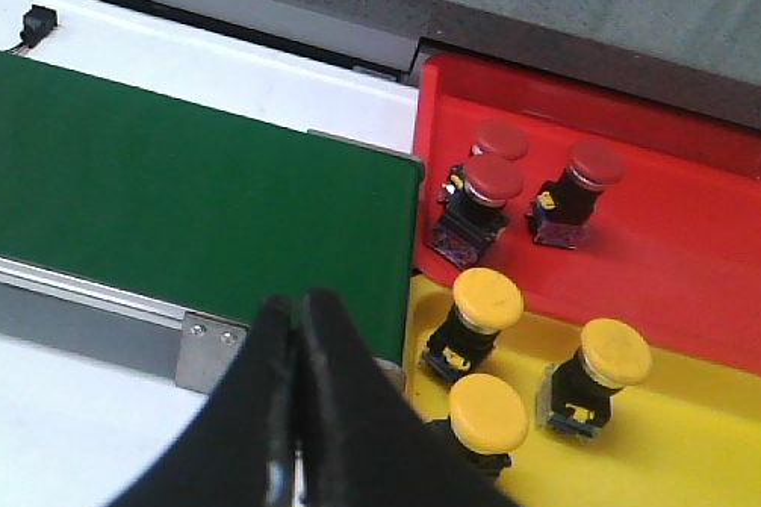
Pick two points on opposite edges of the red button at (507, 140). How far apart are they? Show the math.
Real size ≈ 3.4 cm
Edge pixels: (475, 131), (526, 146)
Apparent size = √((526 − 475)² + (146 − 131)²) = 53 px
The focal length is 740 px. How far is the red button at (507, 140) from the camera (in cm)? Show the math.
Distance = focal length × real size ÷ apparent size = 740 × 3.4 ÷ 53 = 47.5 cm
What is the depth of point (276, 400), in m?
0.082
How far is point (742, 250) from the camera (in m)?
0.567
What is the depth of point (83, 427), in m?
0.385
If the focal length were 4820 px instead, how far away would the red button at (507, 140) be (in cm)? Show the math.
Distance = focal length × real size ÷ apparent size = 4820 × 3.4 ÷ 53 = 309.2 cm
